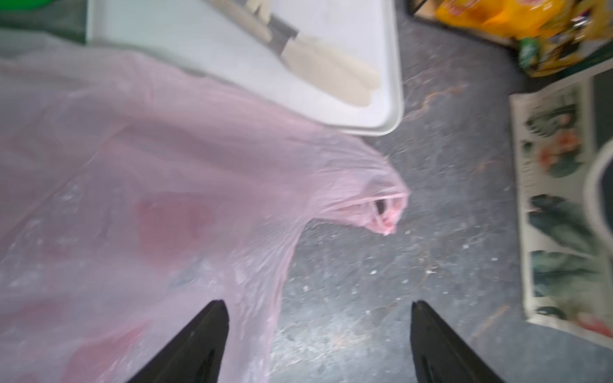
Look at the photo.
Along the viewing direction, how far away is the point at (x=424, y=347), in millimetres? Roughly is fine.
82
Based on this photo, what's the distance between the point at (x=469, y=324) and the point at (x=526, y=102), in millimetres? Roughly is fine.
309
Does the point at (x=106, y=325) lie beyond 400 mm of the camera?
No
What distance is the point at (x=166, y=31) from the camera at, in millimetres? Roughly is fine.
189
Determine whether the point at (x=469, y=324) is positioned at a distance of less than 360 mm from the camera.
Yes
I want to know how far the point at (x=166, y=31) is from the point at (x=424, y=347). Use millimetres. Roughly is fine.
253
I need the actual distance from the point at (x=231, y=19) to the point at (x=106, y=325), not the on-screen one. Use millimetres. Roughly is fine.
239
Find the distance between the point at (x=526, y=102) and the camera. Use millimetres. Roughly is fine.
331
